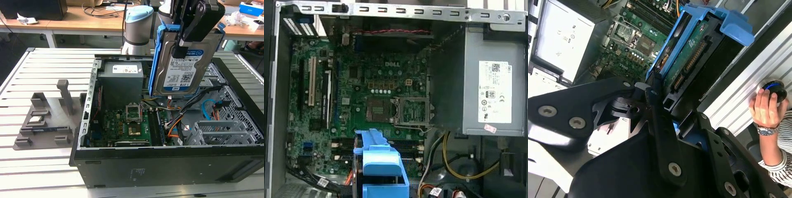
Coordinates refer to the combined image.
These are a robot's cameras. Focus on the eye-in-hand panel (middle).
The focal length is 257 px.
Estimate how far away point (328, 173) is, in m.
0.453
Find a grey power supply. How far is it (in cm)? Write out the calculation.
Location: (476, 70)
Edge pixels: (477, 134), (480, 27)
Size in the image = √((480 − 477)² + (134 − 27)²) = 107 px
Physical size ≈ 13.5 cm
Depth = focal length × physical size ÷ size in the image = 257 × 13.5 ÷ 107 = 32.4 cm
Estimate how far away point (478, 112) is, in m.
0.318
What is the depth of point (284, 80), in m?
0.428
